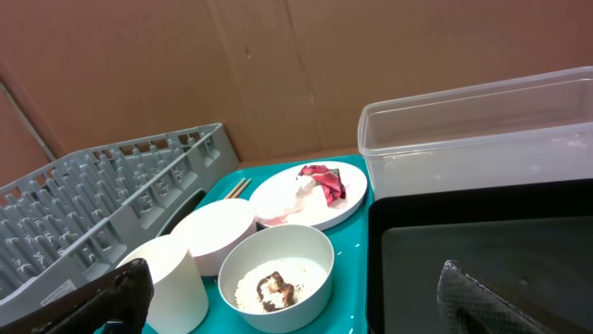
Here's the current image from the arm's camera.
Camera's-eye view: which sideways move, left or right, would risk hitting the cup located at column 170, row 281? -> Left
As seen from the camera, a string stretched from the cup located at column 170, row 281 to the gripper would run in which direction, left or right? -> Right
